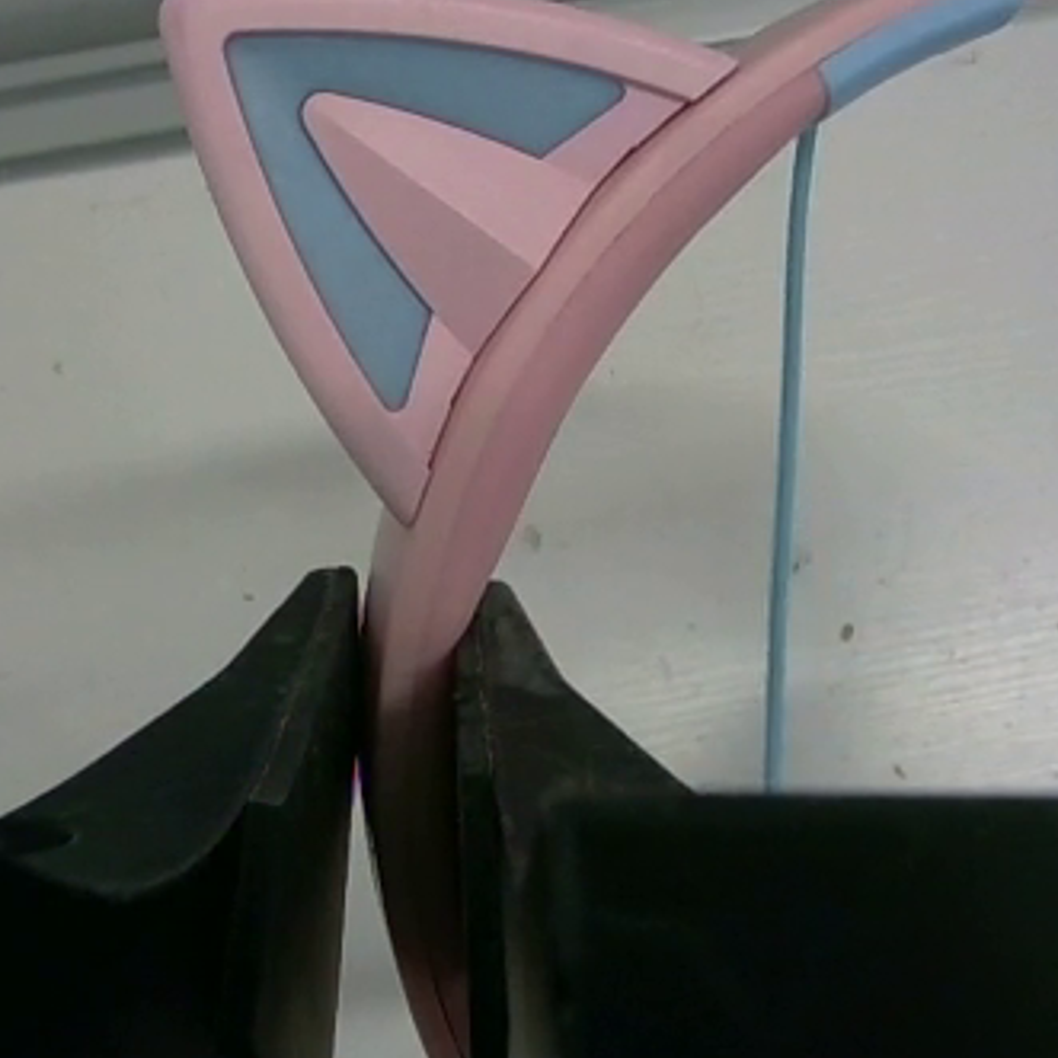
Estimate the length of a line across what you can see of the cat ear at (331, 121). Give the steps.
Real size ≈ 4.1 cm
Edges: (167, 4), (539, 269)
Size in pixels = sqrt((539 - 167)^2 + (269 - 4)^2) = 457 px
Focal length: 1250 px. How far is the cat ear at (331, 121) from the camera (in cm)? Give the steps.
Distance = focal length * real size / size in pixels = 1250 * 4.1 / 457 = 11.2 cm
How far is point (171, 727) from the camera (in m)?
0.10
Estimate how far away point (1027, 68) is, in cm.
44.7
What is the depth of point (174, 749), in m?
0.09
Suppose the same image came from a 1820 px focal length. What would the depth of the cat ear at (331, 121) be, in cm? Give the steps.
Distance = focal length * real size / size in pixels = 1820 * 4.1 / 457 = 16.3 cm
